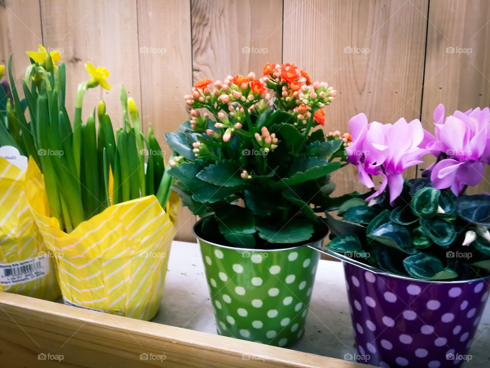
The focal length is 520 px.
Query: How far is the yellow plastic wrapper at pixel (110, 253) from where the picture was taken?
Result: 19.9 in
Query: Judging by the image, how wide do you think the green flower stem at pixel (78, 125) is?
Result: 0.3 in
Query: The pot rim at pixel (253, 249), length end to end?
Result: 5.1 in
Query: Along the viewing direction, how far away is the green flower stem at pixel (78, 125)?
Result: 20.8 in
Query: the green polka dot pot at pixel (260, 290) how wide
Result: 4.2 in
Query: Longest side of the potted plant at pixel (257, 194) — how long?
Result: 10.2 in
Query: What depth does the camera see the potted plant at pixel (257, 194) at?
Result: 19.6 in
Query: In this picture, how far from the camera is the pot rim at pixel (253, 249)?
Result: 19.0 in
